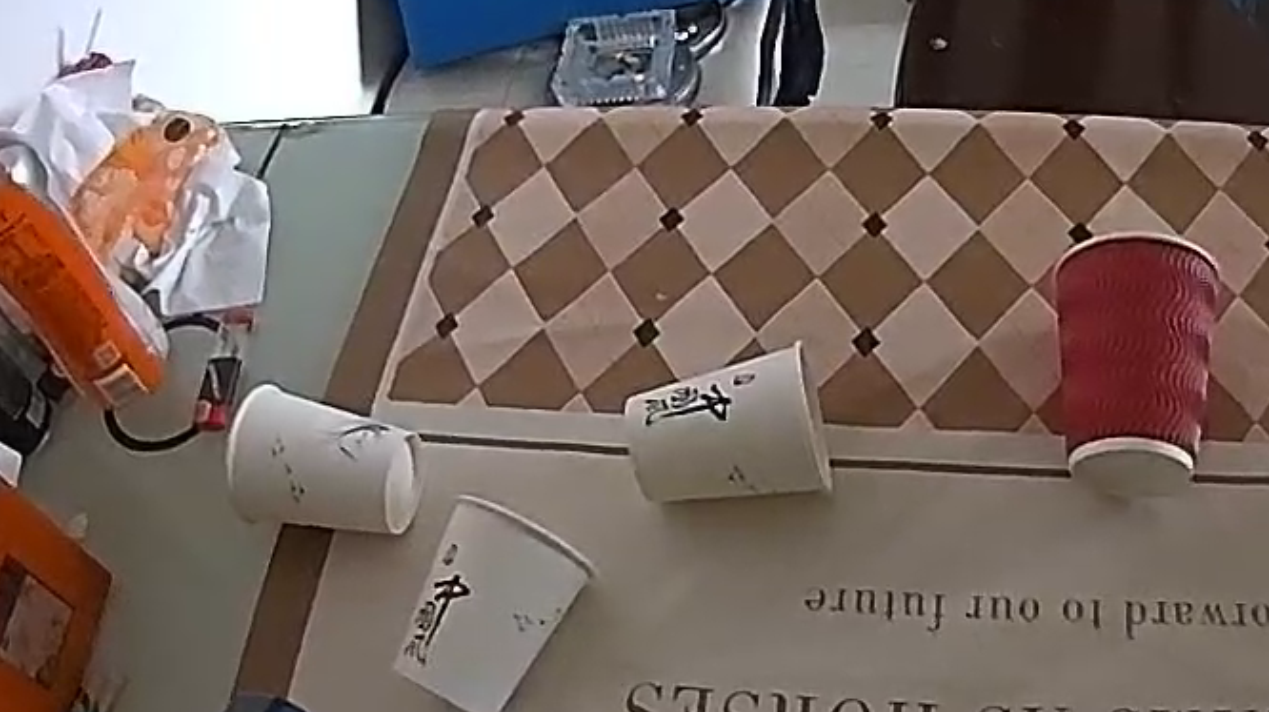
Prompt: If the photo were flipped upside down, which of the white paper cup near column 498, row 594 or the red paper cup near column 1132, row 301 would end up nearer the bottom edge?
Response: The red paper cup

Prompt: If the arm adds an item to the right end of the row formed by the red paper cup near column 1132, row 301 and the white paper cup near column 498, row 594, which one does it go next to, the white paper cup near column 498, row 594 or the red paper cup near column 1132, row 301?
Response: The red paper cup

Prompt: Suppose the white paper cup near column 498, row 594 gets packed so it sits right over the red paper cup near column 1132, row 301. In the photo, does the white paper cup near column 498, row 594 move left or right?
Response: Right

